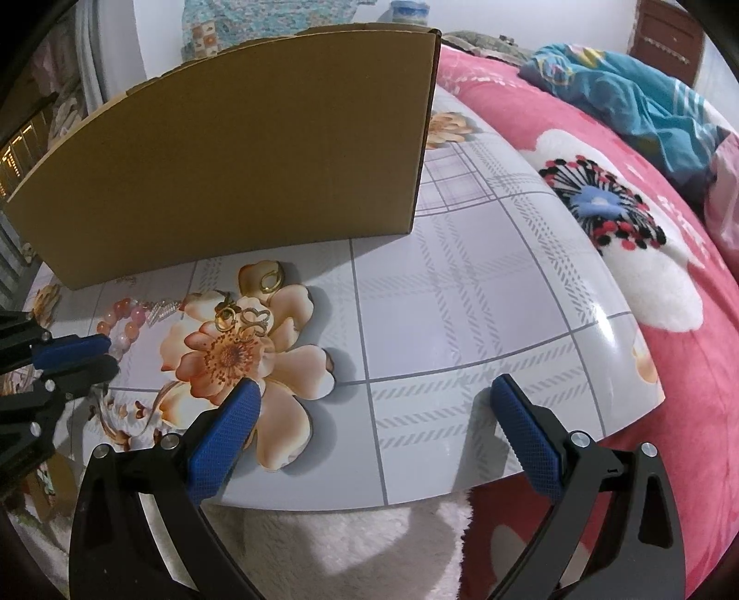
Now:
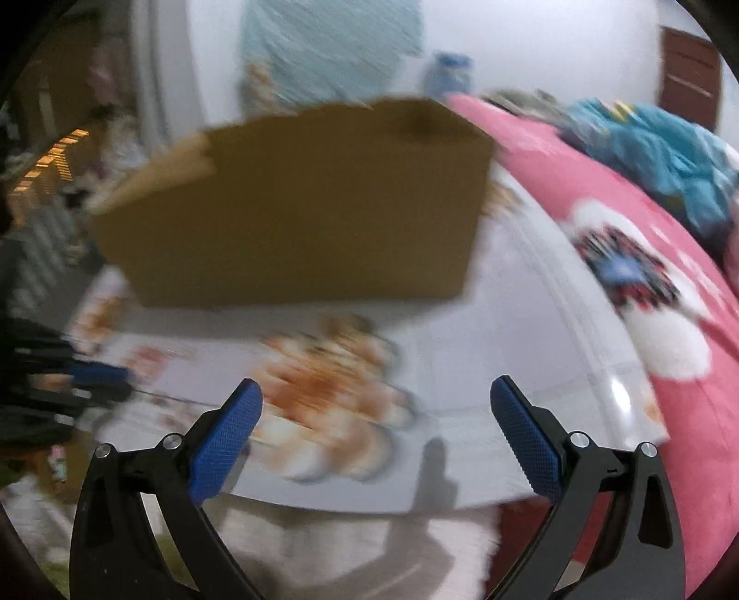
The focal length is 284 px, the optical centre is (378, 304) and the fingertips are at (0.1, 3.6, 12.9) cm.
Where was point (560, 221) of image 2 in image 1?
[523, 151]
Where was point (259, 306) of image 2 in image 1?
[178, 266]
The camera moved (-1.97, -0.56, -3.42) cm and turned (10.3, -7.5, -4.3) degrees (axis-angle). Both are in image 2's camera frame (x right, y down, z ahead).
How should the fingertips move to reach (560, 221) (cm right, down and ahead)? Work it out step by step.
Match in image 1: (523, 151)
Lens distortion: too large to triangulate
Estimated depth ≈ 25.6 cm
Right of the camera ≈ 20.0 cm
Down from the camera ≈ -9.1 cm
From the fingertips = (right, down, depth) - fingertips = (20.0, -9.1, 25.6) - (0.1, 3.6, 12.9) = (19.9, -12.7, 12.7) cm
Would the fingertips close on that exact spot? no
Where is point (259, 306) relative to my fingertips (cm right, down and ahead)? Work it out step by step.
Match in image 1: (178, 266)
Lens distortion: too large to triangulate
Estimated depth ≈ 21.2 cm
Right of the camera ≈ -9.4 cm
Down from the camera ≈ 0.2 cm
From the fingertips = (right, down, depth) - fingertips = (-9.4, 0.2, 21.2) - (0.1, 3.6, 12.9) = (-9.5, -3.4, 8.3) cm
Would the fingertips close on that exact spot? no
